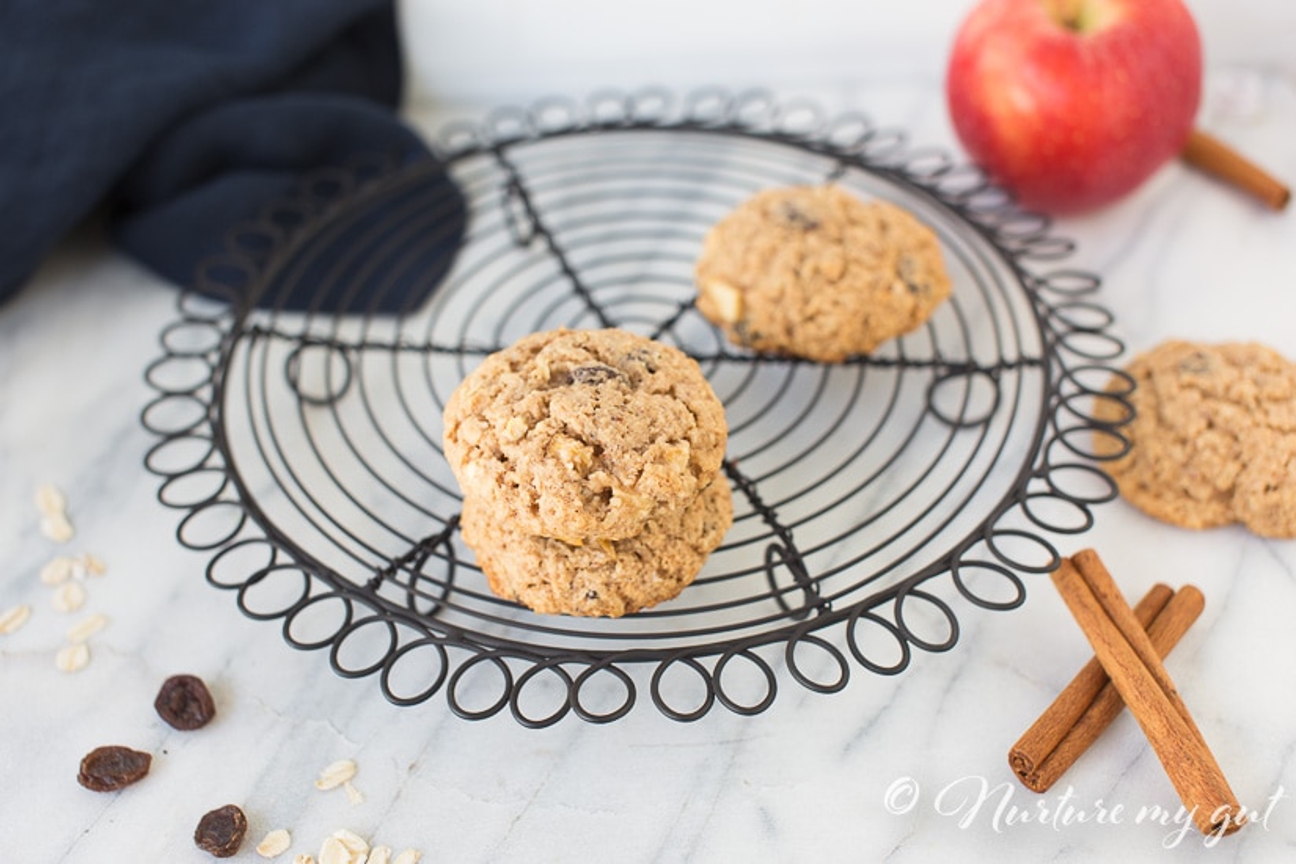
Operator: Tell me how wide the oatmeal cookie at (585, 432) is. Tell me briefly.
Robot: Looks like 6.5 centimetres.
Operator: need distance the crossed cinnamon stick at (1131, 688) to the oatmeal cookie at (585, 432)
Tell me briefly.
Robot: Approximately 13.9 centimetres.
